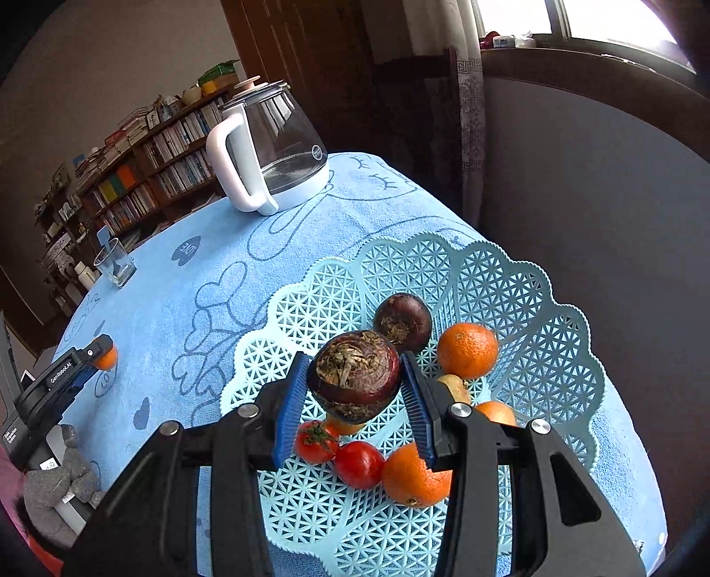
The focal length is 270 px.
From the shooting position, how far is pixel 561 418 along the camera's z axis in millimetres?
102

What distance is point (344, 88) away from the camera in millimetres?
1364

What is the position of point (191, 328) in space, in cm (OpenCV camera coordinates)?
(-17.4, 4.1, 25.8)

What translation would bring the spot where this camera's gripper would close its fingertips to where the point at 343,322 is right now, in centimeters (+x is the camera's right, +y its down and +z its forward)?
(-0.7, -1.3, 7.0)

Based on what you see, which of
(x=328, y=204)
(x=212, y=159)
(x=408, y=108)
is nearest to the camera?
(x=212, y=159)

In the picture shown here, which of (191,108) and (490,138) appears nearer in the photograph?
(490,138)

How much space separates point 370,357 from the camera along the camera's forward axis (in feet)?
0.347

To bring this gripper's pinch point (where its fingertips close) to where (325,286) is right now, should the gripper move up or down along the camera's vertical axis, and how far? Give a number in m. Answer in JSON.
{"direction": "up", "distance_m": 0.039}

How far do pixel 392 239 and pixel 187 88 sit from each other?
1.858 meters

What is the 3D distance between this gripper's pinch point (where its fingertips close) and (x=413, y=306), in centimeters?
6.3

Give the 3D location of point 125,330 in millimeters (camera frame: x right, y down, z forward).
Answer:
(-320, 57, 284)

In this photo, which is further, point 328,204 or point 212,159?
point 328,204

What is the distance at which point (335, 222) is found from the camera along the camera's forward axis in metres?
0.317

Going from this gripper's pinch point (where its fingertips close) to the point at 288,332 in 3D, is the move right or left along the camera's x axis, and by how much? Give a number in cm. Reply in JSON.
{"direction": "left", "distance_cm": 4.5}

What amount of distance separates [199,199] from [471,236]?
6.219 feet

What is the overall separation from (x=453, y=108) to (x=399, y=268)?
888 mm

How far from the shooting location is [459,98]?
0.695 metres

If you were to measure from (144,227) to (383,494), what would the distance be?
7.894 ft

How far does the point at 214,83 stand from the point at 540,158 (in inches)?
63.81

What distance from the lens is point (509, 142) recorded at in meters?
0.691

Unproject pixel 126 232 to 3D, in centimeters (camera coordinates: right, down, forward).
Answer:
(-189.5, -48.4, 166.6)

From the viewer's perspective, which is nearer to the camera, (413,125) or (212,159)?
(212,159)

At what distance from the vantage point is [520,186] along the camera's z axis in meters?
0.735

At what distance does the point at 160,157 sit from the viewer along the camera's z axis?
1.334 metres

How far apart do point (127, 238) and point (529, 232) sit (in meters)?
2.642

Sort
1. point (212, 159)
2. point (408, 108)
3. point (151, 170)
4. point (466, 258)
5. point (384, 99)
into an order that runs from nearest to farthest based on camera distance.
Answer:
point (466, 258)
point (212, 159)
point (408, 108)
point (384, 99)
point (151, 170)

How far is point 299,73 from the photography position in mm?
1261
